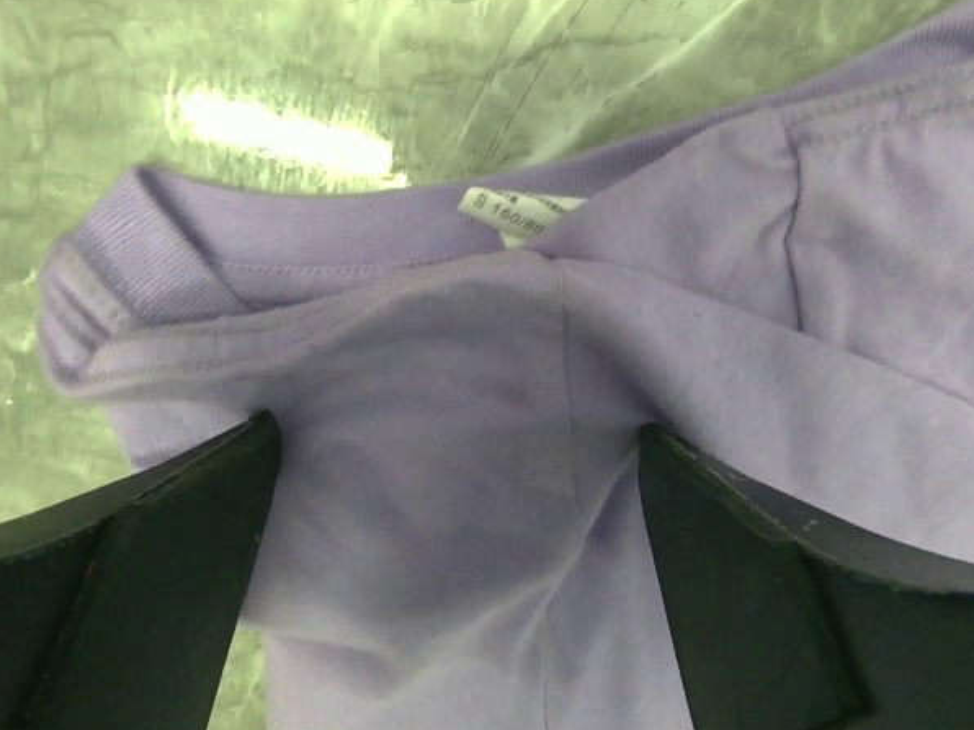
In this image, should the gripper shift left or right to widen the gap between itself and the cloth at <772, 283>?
Left.
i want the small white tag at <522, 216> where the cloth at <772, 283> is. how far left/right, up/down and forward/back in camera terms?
5.4 cm right, 1.3 cm down, 0.6 cm forward.
